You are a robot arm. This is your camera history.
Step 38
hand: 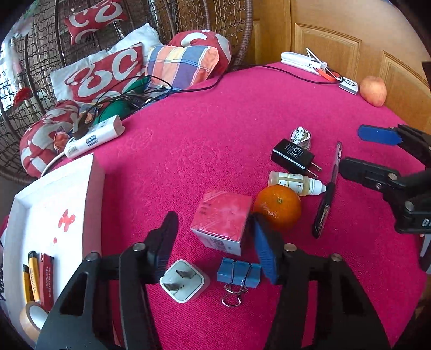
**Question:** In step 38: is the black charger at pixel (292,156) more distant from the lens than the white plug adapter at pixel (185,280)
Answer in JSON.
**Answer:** {"estimate": true}

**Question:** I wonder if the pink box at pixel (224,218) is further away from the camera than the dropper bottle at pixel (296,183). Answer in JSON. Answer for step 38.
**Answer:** {"estimate": false}

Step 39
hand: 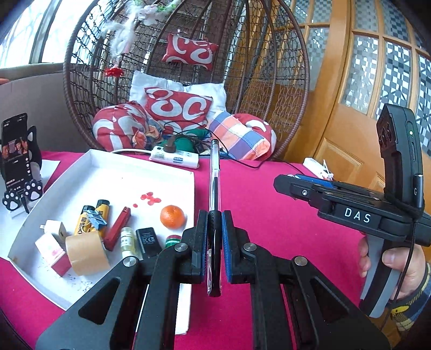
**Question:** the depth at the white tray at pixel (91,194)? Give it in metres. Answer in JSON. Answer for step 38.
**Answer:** {"estimate_m": 0.147}

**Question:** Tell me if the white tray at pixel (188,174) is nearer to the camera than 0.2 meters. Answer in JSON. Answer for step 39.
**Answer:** {"estimate": false}

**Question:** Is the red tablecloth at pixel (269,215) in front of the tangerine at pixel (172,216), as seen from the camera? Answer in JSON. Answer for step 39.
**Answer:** {"estimate": false}

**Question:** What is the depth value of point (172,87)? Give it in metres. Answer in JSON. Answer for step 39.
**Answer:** {"estimate_m": 0.854}

